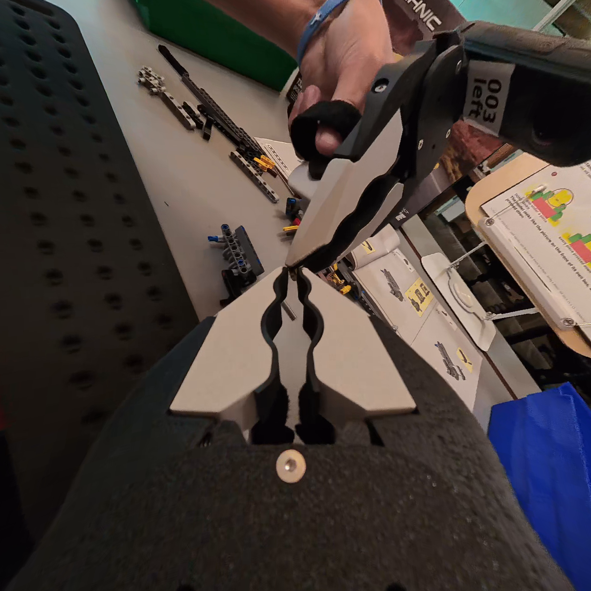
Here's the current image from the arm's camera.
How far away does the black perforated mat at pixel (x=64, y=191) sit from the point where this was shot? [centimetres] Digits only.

17.1

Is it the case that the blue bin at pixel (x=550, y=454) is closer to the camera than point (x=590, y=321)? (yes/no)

yes

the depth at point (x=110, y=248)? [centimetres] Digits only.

17.0

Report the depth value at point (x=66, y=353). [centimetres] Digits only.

13.2

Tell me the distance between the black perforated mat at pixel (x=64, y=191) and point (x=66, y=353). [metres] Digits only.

0.115

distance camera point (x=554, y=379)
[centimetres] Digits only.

118.0

